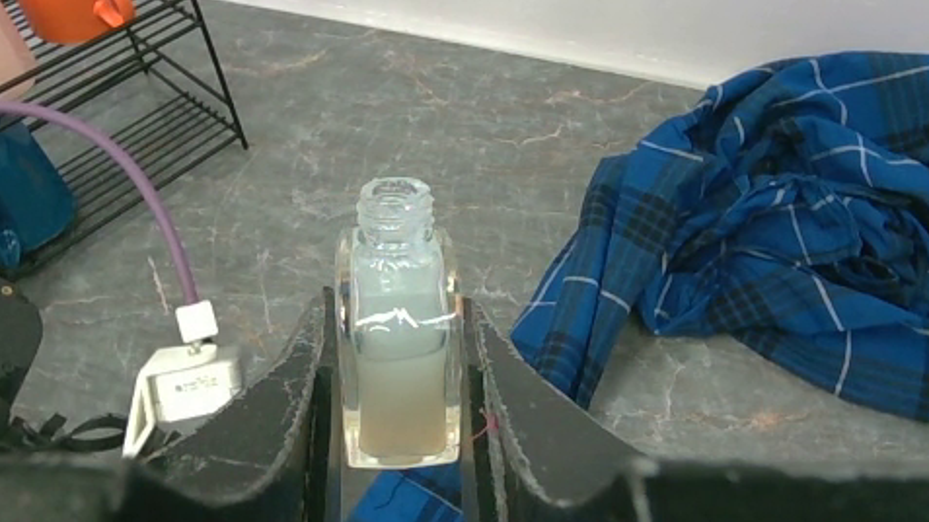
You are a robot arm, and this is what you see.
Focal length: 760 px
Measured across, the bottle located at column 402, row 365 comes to 20 mm.
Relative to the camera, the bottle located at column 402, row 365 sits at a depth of 129 mm.
